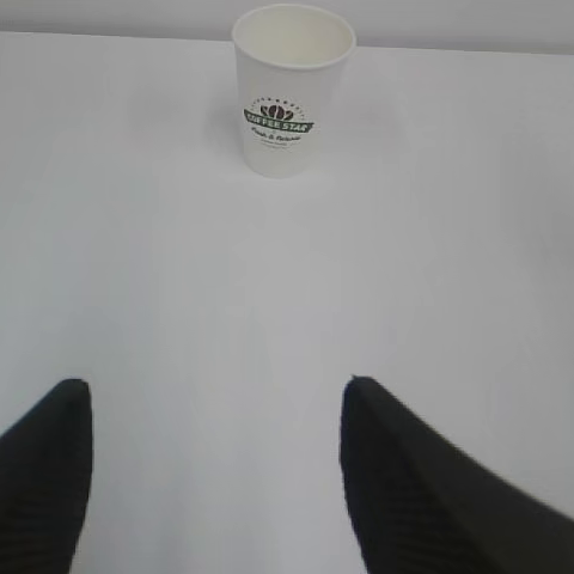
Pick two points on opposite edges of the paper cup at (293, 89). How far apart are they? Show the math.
Actual span ≈ 7.5 cm
Edge pixels: (238, 94), (337, 86)
Apparent span = √((337 − 238)² + (94 − 86)²) = 99 px
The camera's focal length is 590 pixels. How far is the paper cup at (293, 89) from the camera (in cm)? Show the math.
Depth = focal length × actual span / apparent span = 590 × 7.5 / 99 = 44.7 cm
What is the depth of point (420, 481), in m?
0.081
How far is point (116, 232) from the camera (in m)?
0.462
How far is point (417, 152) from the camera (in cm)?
52.7
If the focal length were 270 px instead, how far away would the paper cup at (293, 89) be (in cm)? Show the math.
Depth = focal length × actual span / apparent span = 270 × 7.5 / 99 = 20.5 cm
